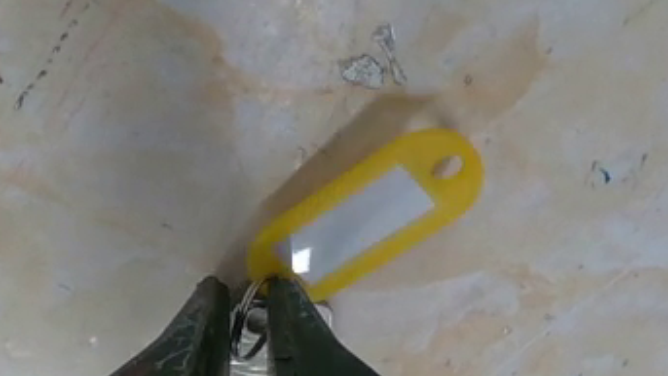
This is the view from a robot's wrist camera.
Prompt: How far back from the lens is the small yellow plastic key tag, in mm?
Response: 149 millimetres

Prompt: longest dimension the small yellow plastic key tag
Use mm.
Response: 46 millimetres

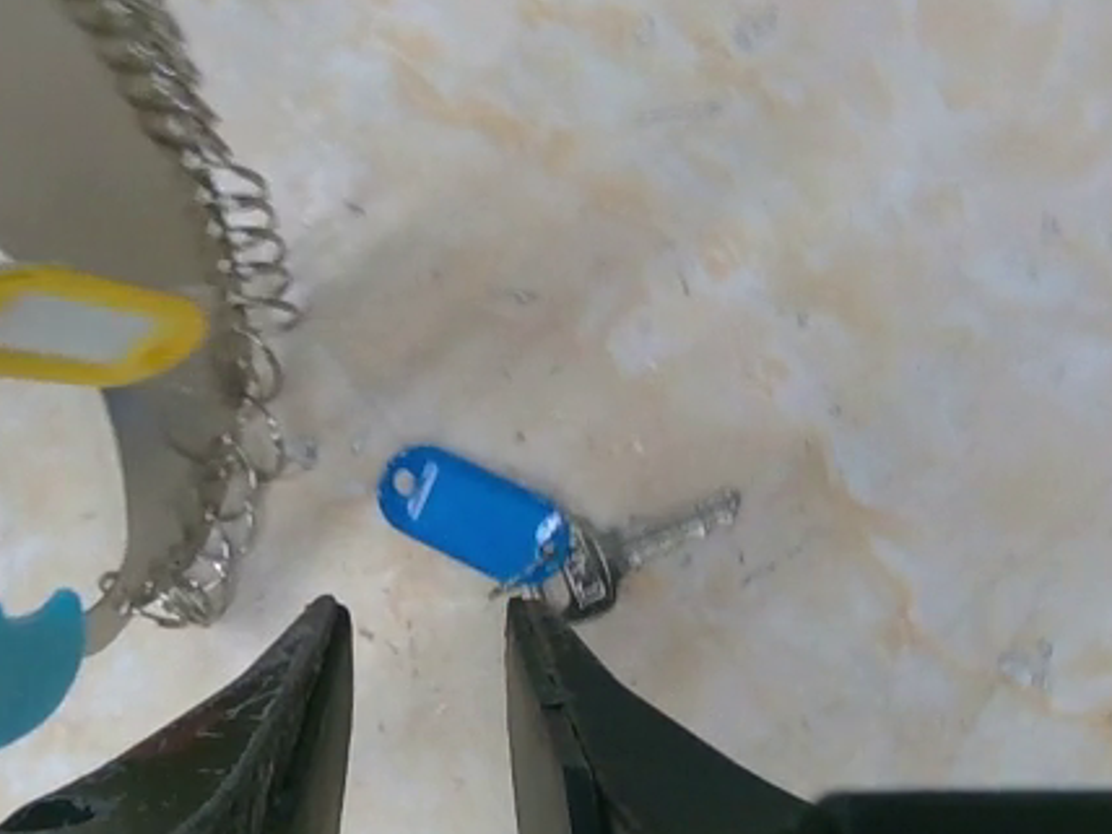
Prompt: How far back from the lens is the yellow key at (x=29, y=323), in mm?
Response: 136 millimetres

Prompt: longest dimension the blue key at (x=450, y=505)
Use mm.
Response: 47 millimetres

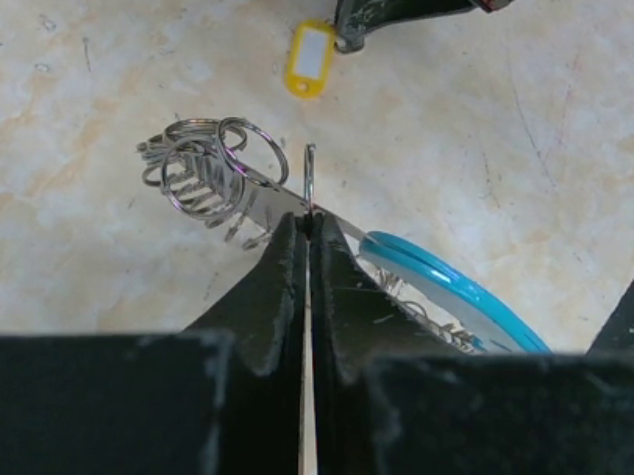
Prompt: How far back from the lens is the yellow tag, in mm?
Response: 335 millimetres

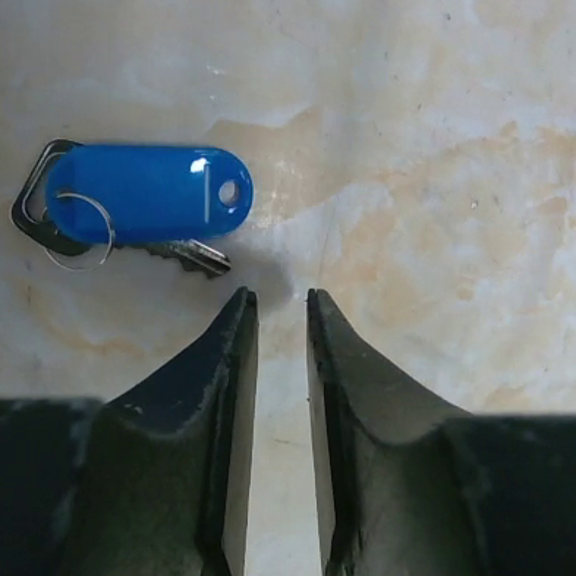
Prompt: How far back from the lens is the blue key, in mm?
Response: 131 millimetres

